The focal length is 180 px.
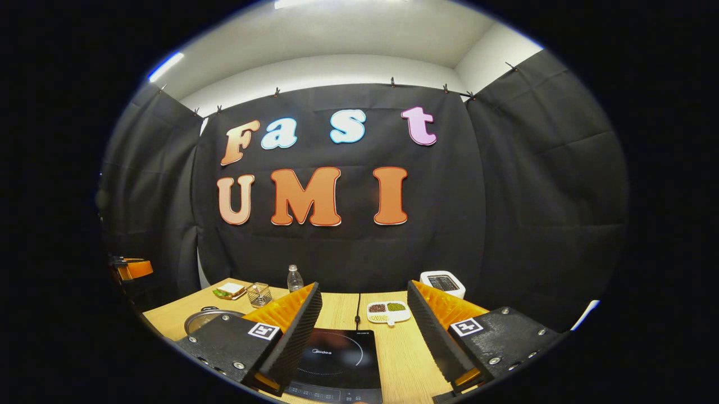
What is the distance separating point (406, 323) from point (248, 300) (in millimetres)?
673

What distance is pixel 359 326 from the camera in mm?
492

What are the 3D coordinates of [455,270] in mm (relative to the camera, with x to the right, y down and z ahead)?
(516, 398, 827)

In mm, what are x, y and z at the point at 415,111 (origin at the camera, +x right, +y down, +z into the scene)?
(327, -642, 912)

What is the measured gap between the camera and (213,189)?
840 mm

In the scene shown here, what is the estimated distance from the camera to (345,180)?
2.882 ft

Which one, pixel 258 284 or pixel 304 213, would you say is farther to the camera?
pixel 304 213

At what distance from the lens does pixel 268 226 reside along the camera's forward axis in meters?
0.860

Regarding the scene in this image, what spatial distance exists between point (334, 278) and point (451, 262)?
2.044 ft

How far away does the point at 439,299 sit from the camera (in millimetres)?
103

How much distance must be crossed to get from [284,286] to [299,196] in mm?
570

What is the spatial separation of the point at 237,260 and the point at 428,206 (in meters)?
1.120

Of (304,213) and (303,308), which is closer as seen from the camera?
(303,308)

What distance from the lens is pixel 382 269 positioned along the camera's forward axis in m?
0.851

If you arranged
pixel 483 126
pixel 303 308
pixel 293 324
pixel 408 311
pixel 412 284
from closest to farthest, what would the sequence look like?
pixel 293 324 < pixel 303 308 < pixel 412 284 < pixel 408 311 < pixel 483 126

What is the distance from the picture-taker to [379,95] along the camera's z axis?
929 mm

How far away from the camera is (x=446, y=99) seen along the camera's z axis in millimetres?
928
